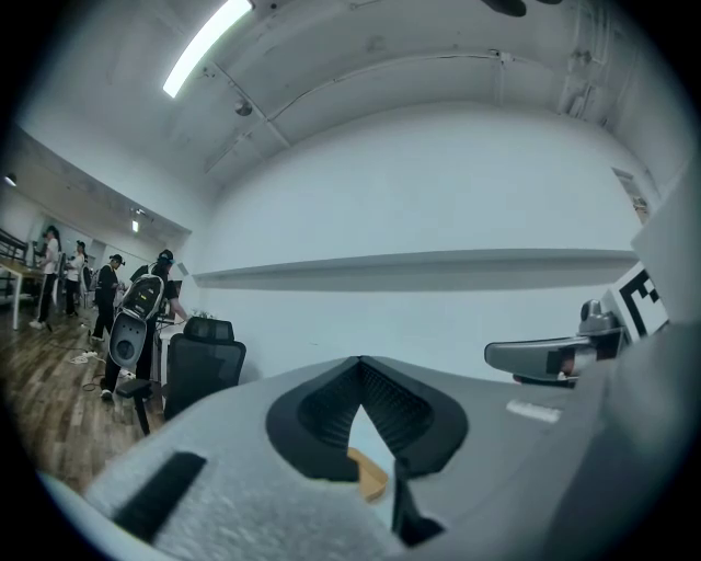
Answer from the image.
[INFO] range to pixel 311,129: 1417 mm
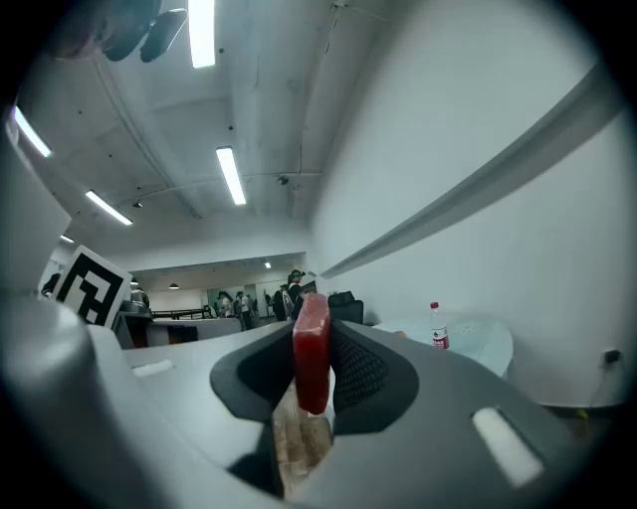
[INFO] range to pixel 214,200: 2910 mm
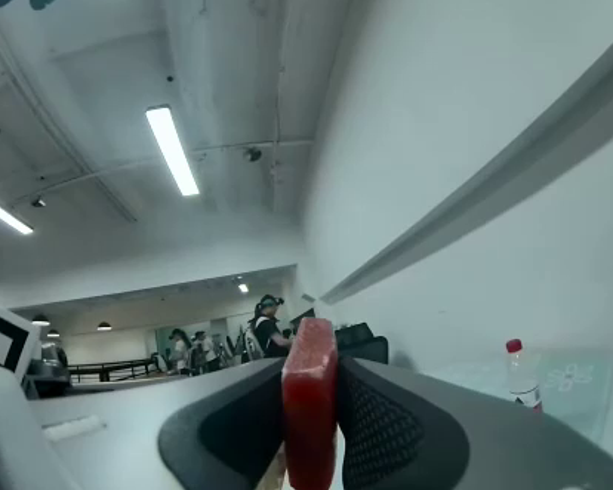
[INFO] range to pixel 125,215: 3208 mm
